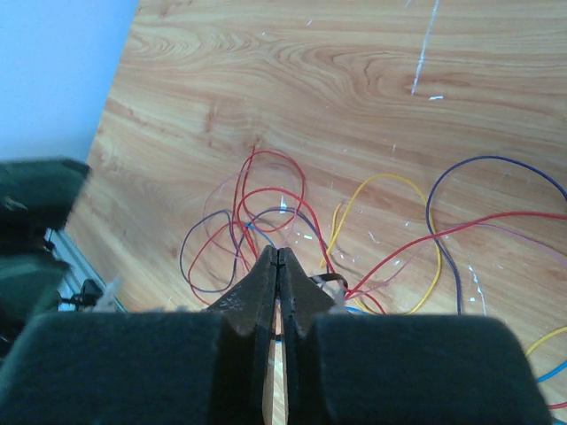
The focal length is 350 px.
Estimate the distance between the camera and the surface at (244, 36). Give it in m.
=> about 0.411 meters
Estimate the distance between the camera and the surface at (169, 31). Give it in m.
=> about 0.523 meters
Estimate the distance between the camera and the surface at (13, 104). Give it in m.
=> about 0.580 meters
Estimate the distance between the camera and the surface at (447, 73). Give it in m.
=> about 0.256 meters
